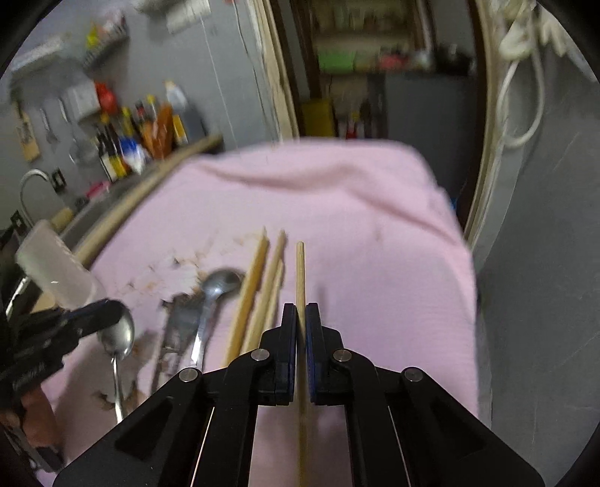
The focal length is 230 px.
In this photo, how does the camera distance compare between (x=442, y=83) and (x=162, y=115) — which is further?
(x=442, y=83)

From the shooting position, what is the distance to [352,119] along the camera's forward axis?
1.483 metres

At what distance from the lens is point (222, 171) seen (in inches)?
13.64

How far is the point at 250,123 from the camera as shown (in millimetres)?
666

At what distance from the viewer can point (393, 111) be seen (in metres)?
0.808

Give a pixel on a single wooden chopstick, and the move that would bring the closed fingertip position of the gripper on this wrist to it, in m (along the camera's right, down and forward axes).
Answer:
(300, 270), offset (0.000, -0.024, 0.015)

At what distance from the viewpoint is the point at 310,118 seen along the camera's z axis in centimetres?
145.7

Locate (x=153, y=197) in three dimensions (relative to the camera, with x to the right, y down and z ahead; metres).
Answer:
(-0.282, -0.103, 0.379)

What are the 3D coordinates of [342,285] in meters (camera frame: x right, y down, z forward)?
(0.034, 0.027, 0.170)

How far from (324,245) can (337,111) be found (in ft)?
5.991

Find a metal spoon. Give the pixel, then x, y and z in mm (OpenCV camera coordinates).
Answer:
(120, 335), at (-130, 63, 123)

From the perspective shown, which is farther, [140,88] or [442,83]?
[442,83]

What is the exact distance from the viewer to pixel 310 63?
1.330 meters

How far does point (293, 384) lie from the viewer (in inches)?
2.75

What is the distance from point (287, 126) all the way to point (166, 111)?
410 mm

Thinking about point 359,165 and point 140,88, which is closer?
point 359,165

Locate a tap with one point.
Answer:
(23, 193)

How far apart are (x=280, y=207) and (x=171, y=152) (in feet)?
2.068

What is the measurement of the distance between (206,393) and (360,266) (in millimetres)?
144

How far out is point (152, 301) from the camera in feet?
0.638
